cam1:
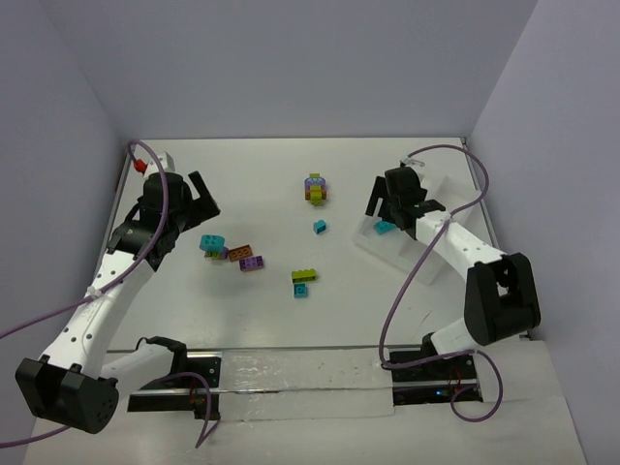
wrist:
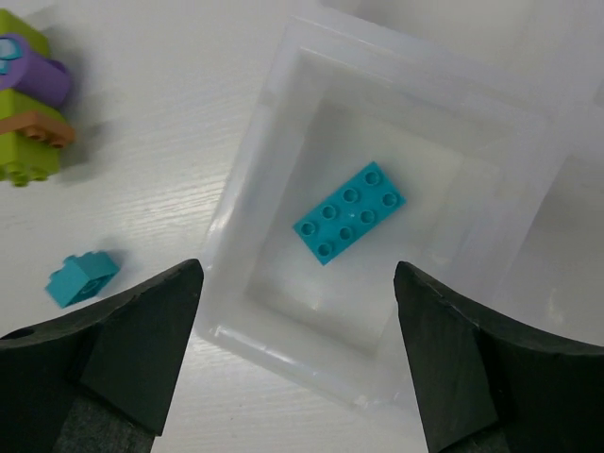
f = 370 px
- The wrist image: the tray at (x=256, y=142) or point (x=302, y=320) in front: tray at (x=256, y=142)
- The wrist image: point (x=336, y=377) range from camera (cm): 20.9
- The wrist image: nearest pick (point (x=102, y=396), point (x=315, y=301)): point (x=102, y=396)
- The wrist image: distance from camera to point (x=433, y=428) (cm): 10.4
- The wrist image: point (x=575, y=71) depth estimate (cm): 14.6
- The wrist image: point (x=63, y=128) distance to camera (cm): 24.0
